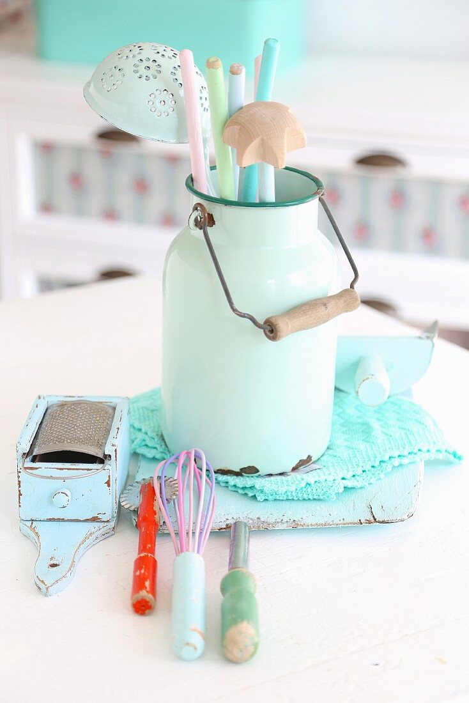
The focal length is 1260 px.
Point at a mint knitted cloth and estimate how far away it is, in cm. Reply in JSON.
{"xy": [341, 458], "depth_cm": 113.0}
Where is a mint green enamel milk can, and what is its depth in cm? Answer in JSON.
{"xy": [252, 328], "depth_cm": 103.6}
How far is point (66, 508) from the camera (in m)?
1.037
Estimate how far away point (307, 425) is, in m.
1.092
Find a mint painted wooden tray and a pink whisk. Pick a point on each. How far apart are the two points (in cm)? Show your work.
Mint painted wooden tray: pixel (317, 513), depth ≈ 107.2 cm
Pink whisk: pixel (189, 544), depth ≈ 98.5 cm
Difference in the image plane ≈ 10.7 cm
Depth difference = 107.2 - 98.5 = 8.7 cm
Total distance = √(difference in the image plane² + depth difference²) = √(10.7² + 8.7²) = 13.8 cm
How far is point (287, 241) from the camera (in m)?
1.035
